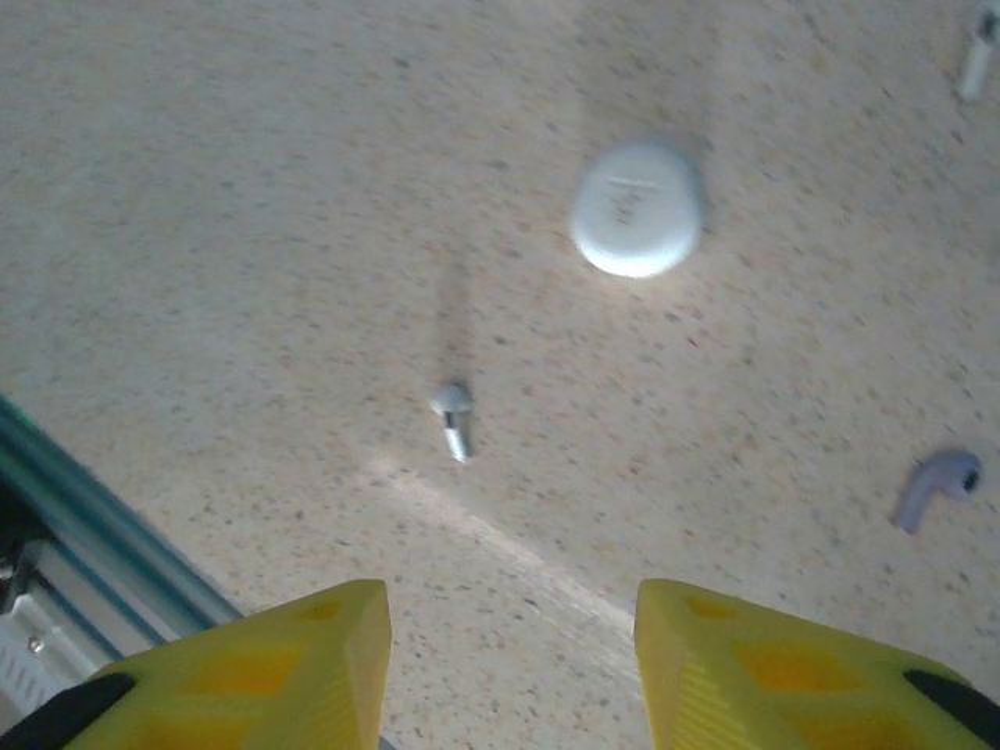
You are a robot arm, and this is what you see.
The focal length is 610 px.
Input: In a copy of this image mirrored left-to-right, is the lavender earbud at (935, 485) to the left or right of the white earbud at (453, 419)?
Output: left
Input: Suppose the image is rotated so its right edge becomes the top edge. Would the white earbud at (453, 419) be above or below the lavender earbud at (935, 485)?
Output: below
